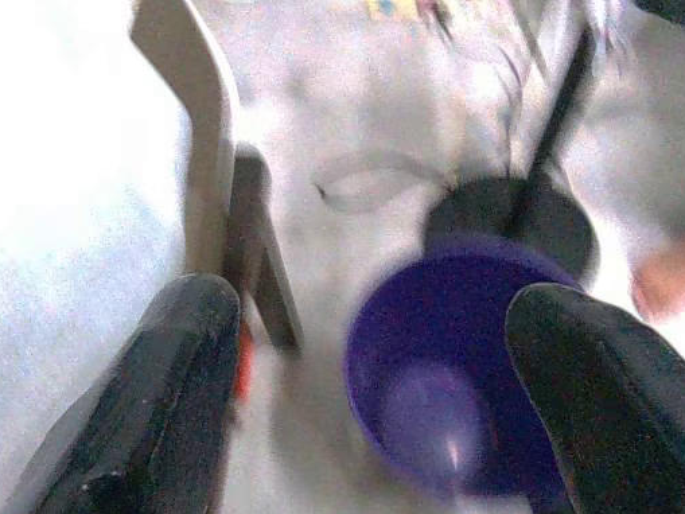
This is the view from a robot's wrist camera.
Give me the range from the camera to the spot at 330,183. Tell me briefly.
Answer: Looks like 99.8 cm.
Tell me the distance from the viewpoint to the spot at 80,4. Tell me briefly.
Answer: 19.9 cm.
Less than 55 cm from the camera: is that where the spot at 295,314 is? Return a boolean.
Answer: false
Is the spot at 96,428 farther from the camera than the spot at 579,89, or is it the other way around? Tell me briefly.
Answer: The spot at 579,89, I'd say.
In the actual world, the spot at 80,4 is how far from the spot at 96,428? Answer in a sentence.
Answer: I'd say 19.0 cm.
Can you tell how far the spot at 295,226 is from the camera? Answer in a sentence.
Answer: I'd say 95.3 cm.
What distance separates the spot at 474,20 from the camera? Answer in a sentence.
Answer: The camera is 121.4 cm from the spot at 474,20.
